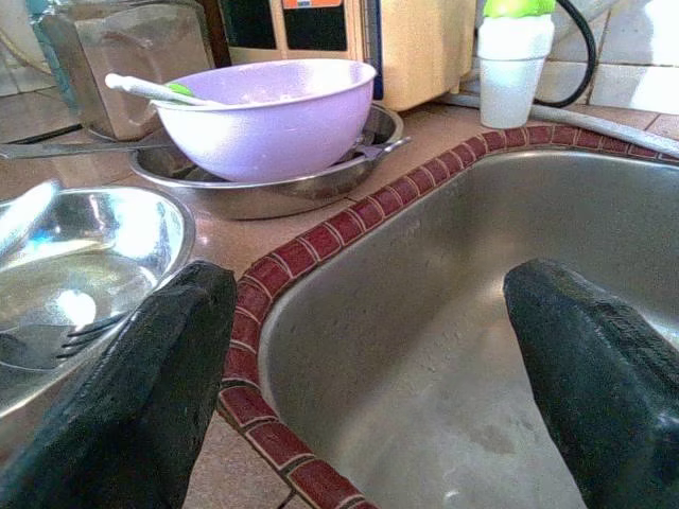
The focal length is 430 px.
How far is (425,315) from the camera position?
0.309 m

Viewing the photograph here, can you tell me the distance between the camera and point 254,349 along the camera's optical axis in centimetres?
17.1

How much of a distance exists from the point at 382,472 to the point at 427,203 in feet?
0.556

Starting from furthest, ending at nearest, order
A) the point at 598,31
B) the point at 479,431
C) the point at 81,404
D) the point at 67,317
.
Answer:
the point at 598,31, the point at 479,431, the point at 67,317, the point at 81,404

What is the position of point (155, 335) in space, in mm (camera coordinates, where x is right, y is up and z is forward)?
(-29, -14, 67)

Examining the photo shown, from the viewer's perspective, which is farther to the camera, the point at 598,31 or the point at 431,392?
the point at 598,31

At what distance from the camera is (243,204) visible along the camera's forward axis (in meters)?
0.225

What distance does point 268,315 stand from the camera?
19.0 centimetres

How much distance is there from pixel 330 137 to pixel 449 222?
0.110 metres

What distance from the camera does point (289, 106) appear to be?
21.2cm

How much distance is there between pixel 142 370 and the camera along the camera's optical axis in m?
0.061

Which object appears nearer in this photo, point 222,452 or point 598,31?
point 222,452

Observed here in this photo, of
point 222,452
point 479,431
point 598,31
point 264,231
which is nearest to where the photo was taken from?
point 222,452

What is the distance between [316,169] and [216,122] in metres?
0.060

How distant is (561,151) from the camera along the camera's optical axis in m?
0.306

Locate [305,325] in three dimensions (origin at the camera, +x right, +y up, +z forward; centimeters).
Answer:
(-1.6, -3.8, 21.0)

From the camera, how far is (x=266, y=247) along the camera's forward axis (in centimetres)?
21.7

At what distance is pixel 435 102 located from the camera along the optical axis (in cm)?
37.9

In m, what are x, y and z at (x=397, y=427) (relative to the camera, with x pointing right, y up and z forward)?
(0.038, -0.116, 0.276)

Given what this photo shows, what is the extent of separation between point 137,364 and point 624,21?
0.412 meters

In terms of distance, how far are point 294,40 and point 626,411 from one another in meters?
0.363

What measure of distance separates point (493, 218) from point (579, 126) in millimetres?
92

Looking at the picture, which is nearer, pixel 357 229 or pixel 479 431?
pixel 357 229
